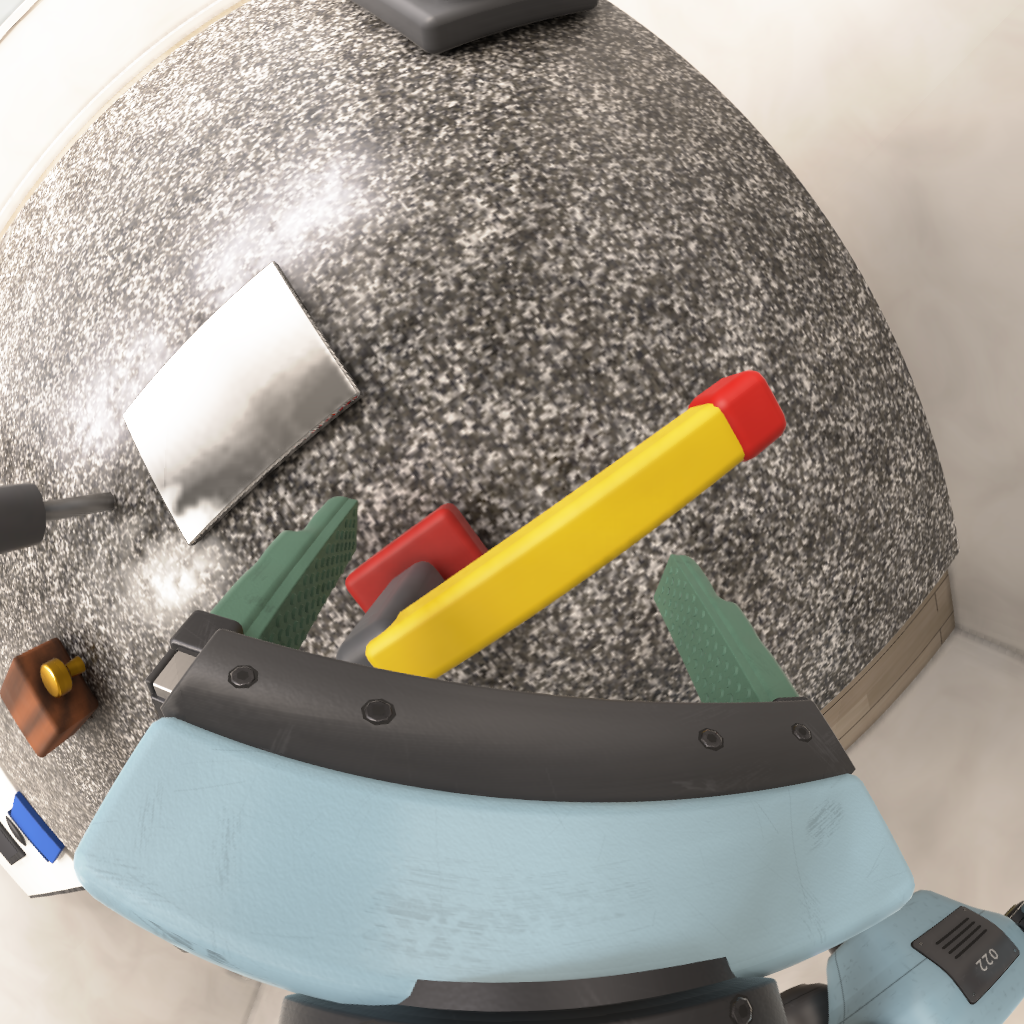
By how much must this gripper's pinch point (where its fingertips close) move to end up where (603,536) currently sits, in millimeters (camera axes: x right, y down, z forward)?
(35, -4, 21)

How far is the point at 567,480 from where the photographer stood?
0.355 metres

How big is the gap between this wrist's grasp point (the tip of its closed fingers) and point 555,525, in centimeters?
2.8

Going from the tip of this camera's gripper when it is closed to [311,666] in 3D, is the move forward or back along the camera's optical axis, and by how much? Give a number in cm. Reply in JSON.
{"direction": "back", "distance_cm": 9.4}

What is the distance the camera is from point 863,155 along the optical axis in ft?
2.353

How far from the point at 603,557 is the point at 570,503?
0.083ft

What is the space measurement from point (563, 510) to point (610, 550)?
0.082 feet

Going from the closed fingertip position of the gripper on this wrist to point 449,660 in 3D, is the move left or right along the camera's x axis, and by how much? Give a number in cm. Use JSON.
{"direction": "left", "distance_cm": 2.7}

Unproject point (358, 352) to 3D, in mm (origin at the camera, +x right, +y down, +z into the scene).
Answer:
(-126, -131, 334)

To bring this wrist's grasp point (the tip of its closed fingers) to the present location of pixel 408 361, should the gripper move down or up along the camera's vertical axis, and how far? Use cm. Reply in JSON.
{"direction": "up", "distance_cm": 13.5}

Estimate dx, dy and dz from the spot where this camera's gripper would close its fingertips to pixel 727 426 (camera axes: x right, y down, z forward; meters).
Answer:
(0.091, -0.051, 0.019)

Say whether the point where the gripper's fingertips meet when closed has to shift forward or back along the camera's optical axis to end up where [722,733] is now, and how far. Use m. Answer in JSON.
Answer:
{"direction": "back", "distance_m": 0.092}

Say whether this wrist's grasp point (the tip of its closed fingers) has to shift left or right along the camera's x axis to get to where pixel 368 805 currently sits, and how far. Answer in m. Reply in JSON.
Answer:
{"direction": "left", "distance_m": 0.017}

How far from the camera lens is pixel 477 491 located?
1.157 feet

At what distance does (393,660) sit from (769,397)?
0.199m

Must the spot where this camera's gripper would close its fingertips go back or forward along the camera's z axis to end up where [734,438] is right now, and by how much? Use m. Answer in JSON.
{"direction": "forward", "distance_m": 0.020}

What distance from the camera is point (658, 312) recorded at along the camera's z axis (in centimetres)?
34.1

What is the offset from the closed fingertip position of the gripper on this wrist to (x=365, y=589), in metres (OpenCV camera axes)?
(-0.107, 0.042, 0.155)

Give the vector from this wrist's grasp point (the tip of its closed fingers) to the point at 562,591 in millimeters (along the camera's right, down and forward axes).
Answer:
(19, 18, 24)

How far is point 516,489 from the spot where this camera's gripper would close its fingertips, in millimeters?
204
